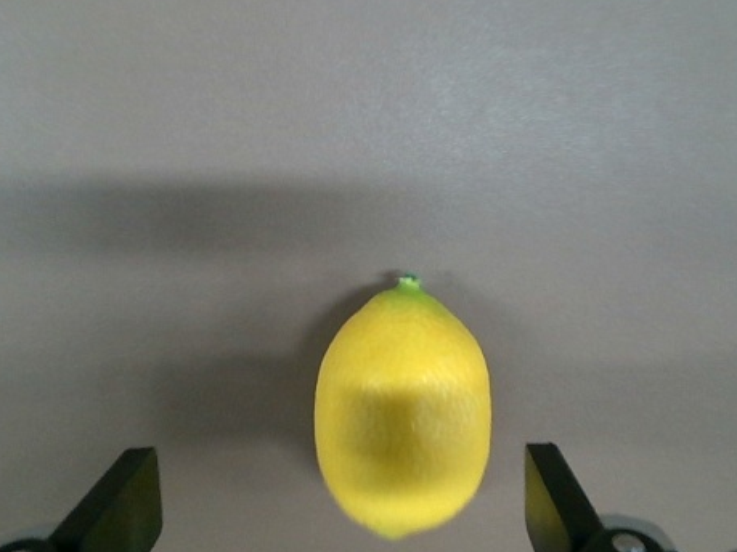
For alignment with the lemon seen at (402, 411), what lateral step should the arm take? (Unit: cm)
Answer: right by 1.7 cm
Measured only along the gripper's pointing direction, how far away from the fingertips is the lemon seen at (402, 411)?
A) 3.5 cm B) 6.7 cm
Answer: A) 3.5 cm
